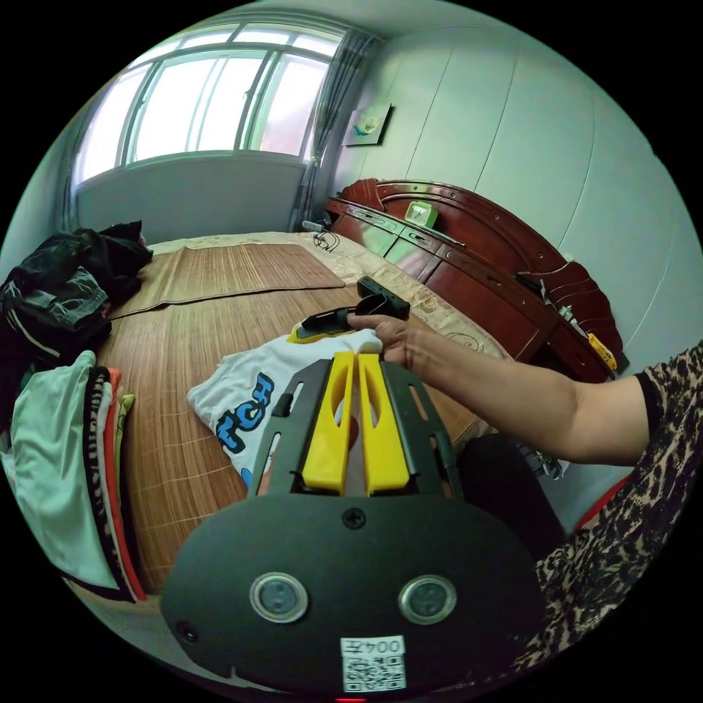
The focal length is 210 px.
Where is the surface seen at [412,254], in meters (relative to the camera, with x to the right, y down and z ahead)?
(0.376, -0.658, 1.199)

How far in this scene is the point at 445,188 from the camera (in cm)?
105.9

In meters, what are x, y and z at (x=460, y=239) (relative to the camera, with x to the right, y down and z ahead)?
(0.685, -0.762, 1.103)

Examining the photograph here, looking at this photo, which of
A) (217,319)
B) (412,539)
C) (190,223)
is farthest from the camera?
(190,223)

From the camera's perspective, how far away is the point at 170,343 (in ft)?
1.555

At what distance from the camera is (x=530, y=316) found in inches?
29.85

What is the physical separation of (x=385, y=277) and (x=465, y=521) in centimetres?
127.1

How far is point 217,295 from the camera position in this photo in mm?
697

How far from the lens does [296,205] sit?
2007 millimetres

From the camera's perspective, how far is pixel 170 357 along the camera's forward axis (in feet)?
1.448

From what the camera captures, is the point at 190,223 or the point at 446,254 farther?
the point at 190,223

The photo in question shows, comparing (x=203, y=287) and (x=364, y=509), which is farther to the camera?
(x=203, y=287)

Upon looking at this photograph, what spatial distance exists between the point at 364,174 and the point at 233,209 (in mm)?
1408

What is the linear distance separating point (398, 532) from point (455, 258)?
128.3 cm

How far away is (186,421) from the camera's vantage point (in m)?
0.350

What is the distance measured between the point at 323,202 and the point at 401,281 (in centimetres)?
184.8

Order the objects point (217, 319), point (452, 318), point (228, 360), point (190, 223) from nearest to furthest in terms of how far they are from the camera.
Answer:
point (228, 360) → point (217, 319) → point (452, 318) → point (190, 223)

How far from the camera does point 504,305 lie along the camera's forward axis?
84.7cm

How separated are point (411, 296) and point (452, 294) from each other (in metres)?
0.231

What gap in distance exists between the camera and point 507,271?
924 mm

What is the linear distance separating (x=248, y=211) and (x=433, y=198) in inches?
74.01

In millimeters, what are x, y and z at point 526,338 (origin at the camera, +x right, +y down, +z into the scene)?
(816, -89, 772)
